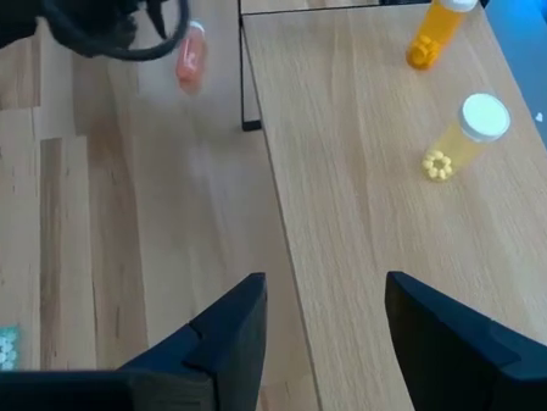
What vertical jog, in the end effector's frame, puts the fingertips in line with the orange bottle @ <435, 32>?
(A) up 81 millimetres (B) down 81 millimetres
(A) up 81 millimetres
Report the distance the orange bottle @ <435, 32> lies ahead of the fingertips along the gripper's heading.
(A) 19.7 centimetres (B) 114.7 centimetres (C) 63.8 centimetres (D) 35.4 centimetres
(A) 19.7 centimetres
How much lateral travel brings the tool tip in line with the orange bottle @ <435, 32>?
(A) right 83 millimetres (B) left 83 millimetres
(A) right 83 millimetres
